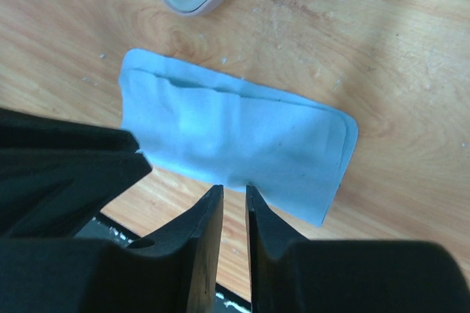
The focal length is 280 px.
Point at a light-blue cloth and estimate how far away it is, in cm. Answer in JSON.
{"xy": [227, 130], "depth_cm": 15.8}
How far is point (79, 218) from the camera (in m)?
0.125
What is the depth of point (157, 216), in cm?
21.7
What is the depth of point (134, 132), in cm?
18.7
